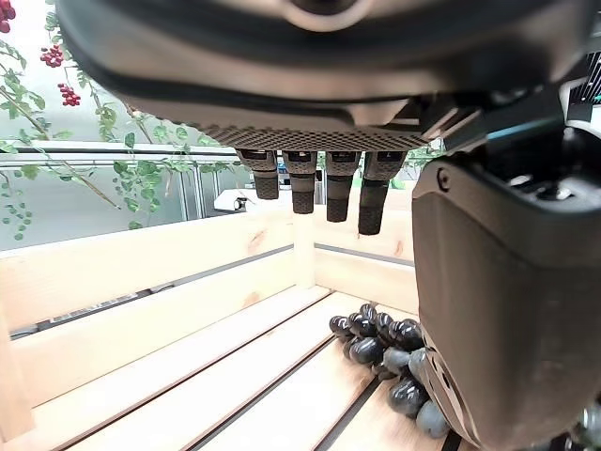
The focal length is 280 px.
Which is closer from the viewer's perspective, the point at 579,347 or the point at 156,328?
the point at 579,347

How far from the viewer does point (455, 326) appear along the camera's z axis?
0.273 ft

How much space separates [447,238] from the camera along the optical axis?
3.01 inches

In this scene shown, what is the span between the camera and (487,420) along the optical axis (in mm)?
79

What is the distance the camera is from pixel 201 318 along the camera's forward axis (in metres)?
0.350

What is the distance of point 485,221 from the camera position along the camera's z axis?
0.062 m

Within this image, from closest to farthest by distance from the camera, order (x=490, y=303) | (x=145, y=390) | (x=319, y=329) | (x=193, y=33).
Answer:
(x=193, y=33) → (x=490, y=303) → (x=145, y=390) → (x=319, y=329)

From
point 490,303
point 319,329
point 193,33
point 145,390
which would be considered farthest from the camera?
point 319,329

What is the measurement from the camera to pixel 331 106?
5.6cm

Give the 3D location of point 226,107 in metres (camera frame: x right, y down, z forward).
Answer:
(-0.017, -0.025, 0.056)

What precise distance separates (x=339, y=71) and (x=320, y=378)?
28.4 centimetres

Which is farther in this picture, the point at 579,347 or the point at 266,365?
the point at 266,365

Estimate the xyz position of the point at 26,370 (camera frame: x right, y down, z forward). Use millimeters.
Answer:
(-230, 109, 225)

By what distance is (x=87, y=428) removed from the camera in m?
0.219

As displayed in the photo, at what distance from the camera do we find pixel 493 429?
78 mm

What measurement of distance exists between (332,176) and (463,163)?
85mm

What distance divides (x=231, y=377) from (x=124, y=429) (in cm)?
8.9

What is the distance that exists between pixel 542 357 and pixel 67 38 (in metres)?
0.108

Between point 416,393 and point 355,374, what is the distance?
0.081m

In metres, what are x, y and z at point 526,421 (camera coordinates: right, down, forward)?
(0.053, 0.047, 0.071)

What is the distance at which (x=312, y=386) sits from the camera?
26.9 cm

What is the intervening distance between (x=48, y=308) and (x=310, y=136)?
0.951 ft

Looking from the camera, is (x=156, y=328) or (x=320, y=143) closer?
(x=320, y=143)
